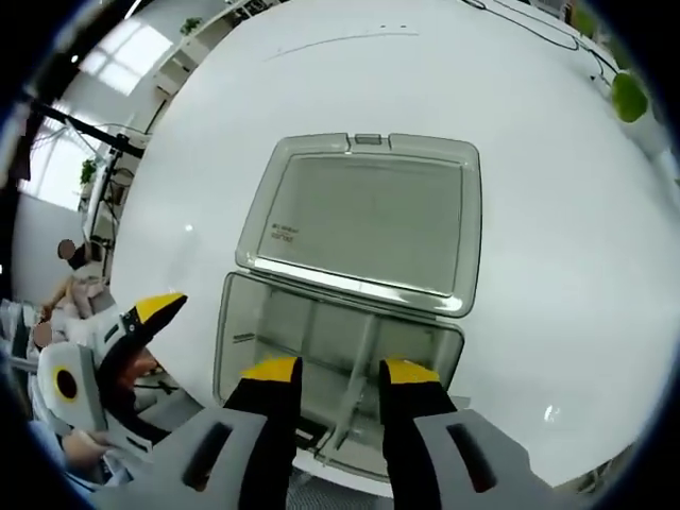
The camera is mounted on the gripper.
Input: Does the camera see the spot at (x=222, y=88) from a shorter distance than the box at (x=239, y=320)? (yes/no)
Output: no
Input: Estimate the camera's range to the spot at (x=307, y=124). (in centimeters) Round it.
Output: 21 centimeters
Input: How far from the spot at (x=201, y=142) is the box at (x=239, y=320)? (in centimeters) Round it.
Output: 31 centimeters
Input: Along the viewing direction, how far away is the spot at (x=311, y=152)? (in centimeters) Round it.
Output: 17 centimeters
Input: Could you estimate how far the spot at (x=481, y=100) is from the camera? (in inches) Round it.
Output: 6 inches
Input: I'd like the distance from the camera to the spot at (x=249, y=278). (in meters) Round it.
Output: 0.15 meters
